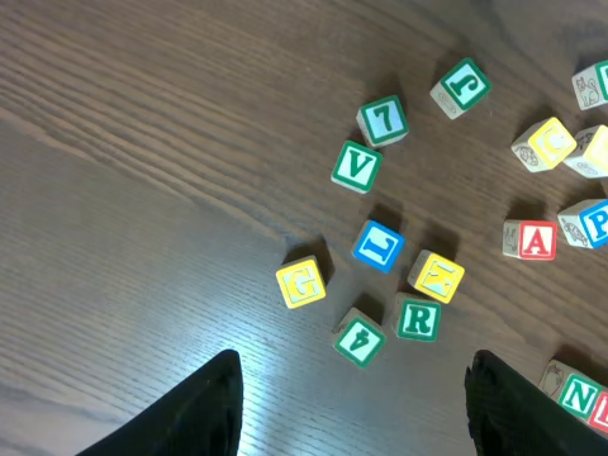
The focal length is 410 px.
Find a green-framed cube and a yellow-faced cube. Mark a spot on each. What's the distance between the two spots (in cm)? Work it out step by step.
Green-framed cube: pixel (357, 165), depth ~ 30.4 cm
Yellow-faced cube: pixel (299, 278), depth ~ 30.4 cm
Difference across the image ~ 9.3 cm
Depth difference = 30.4 - 30.4 = 0.0 cm
Straight-line distance = sqrt(difference across the image**2 + depth difference**2) = sqrt(9.3**2 + 0.0**2) = 9.3 cm
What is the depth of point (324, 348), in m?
0.34
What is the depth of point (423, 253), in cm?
32.6
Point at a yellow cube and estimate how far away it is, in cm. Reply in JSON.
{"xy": [597, 157], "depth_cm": 31.5}
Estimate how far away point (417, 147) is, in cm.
33.7
